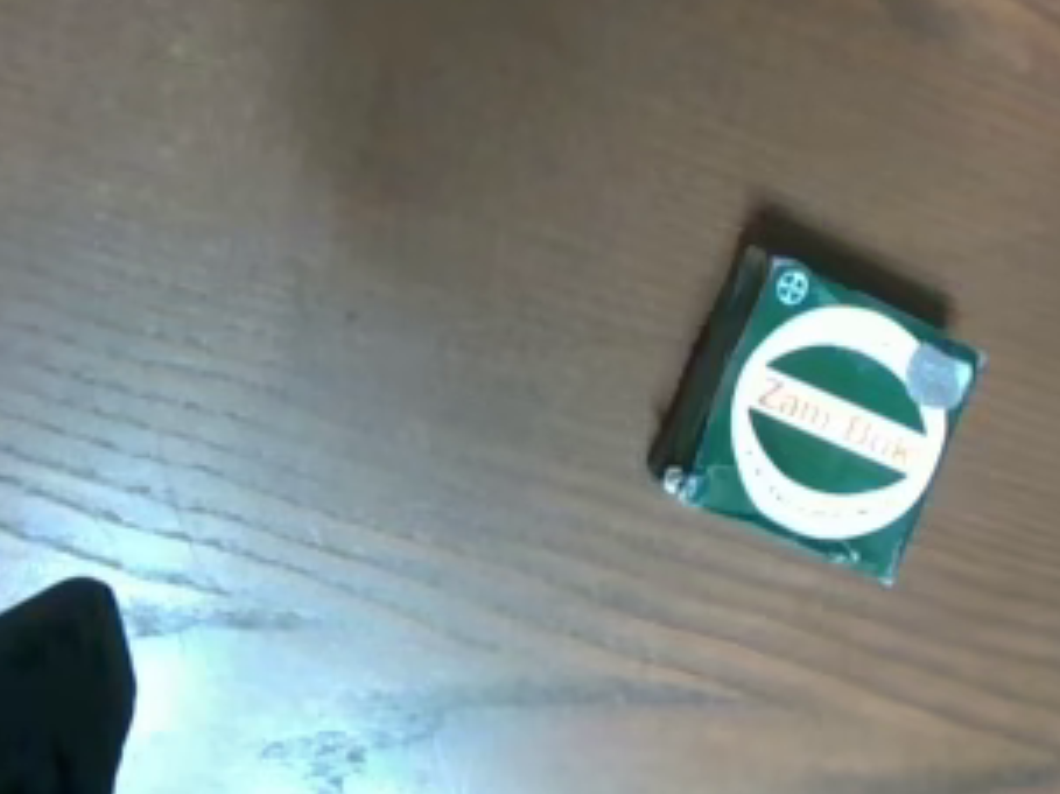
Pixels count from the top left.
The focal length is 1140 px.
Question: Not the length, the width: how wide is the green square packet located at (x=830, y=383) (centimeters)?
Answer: Approximately 6.6 centimeters

